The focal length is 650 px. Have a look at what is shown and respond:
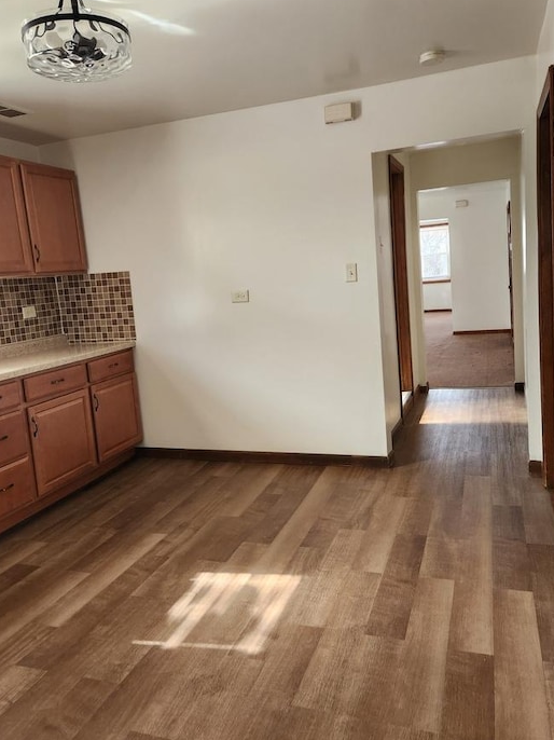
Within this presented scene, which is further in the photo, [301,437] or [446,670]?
[301,437]

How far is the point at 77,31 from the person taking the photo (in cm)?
229

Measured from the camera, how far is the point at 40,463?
12.0ft

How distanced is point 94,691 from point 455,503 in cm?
212

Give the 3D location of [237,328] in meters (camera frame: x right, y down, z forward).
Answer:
(-0.27, -0.28, 4.37)

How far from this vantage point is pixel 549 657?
2108 mm

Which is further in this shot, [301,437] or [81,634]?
[301,437]

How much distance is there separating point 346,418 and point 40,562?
6.70 ft

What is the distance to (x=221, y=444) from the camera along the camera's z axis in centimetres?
456

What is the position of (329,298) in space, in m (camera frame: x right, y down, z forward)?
(0.33, -0.45, 4.11)

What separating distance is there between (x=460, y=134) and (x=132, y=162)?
2.17 metres

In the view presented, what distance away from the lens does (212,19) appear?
262 cm

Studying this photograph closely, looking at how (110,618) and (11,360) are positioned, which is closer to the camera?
(110,618)

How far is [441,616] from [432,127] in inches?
105

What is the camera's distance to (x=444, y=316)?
12.8m

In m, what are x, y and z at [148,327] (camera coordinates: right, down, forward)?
(-0.93, -0.31, 4.61)

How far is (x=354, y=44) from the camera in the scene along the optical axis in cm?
308

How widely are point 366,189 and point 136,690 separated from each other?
2991mm

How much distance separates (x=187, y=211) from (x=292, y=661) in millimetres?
3077

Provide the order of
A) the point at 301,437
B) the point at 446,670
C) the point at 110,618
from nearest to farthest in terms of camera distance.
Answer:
the point at 446,670 → the point at 110,618 → the point at 301,437

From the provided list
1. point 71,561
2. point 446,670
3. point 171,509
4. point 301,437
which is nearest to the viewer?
point 446,670

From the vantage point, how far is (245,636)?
92.5 inches

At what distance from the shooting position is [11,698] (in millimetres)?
2078
